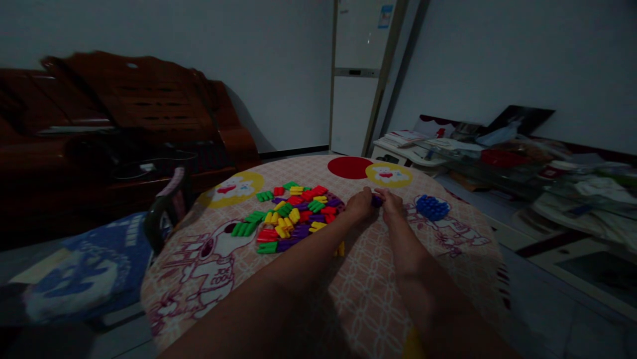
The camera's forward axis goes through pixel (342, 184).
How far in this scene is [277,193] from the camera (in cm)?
50.3

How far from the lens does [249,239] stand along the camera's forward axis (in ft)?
1.198

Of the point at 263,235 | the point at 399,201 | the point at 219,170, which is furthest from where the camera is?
the point at 219,170

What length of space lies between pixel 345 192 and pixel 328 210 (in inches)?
5.20

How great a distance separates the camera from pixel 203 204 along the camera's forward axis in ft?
1.531

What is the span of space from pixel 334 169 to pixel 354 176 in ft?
0.331

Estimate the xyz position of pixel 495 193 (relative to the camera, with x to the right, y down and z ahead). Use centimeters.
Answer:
(110.3, 8.8, 112.5)

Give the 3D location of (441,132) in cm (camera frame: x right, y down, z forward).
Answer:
(76.0, -52.5, 119.7)

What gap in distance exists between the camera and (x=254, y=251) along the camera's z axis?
1.125 ft

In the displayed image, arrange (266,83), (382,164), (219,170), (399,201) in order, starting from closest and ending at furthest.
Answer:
(399,201)
(382,164)
(219,170)
(266,83)

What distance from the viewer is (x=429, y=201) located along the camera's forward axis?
0.477 metres

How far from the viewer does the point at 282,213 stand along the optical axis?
1.372 feet

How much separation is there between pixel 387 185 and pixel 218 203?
1.854 feet

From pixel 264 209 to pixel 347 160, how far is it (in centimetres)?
46.5

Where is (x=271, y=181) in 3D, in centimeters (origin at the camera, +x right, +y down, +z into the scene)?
(-25.7, -1.4, 56.6)

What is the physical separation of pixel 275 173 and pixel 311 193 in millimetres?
218

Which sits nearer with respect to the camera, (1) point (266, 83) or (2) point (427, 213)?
(2) point (427, 213)

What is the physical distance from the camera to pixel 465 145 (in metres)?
1.008

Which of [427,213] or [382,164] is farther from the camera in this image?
[382,164]

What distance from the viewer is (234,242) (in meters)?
0.359

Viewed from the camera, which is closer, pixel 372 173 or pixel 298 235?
pixel 298 235

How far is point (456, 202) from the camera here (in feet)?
1.688

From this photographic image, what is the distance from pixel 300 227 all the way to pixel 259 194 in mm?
209
